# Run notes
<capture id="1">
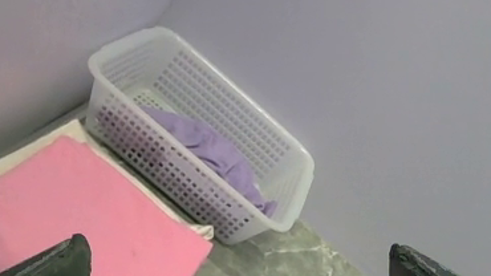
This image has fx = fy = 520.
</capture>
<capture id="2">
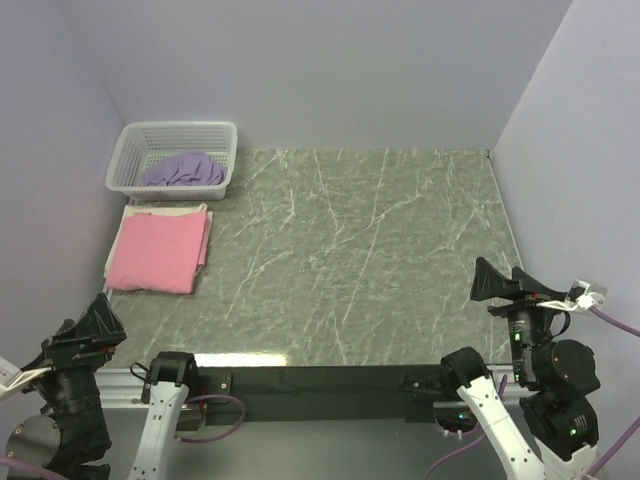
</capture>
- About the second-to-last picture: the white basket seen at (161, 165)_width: 13.8 inches.
